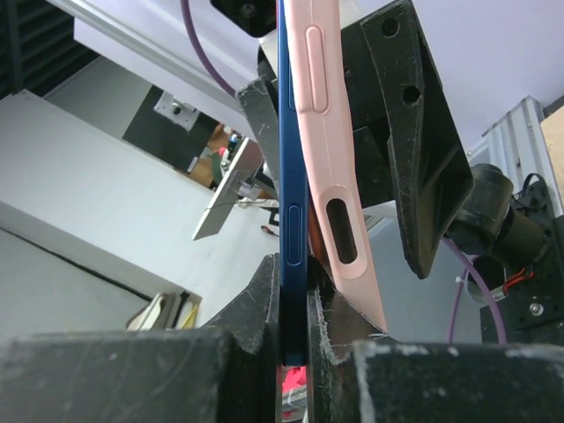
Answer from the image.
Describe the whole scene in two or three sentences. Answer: A gripper with dark fingers holds a slim blue object that looks like a phone seen edge-on, right beside a pale pink phone case. Another black robotic gripper is close behind the case, with cables and dark hardware at the right. The background is a tilted view of a room with white and grey surfaces and some clutter.
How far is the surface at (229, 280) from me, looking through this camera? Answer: 2.78 m
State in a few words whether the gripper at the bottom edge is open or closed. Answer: Closed on an object
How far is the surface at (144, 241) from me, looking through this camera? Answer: 2.65 m
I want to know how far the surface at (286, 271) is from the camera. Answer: 0.11 m
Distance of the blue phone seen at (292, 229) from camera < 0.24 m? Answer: Yes
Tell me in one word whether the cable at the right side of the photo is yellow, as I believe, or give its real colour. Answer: Purple
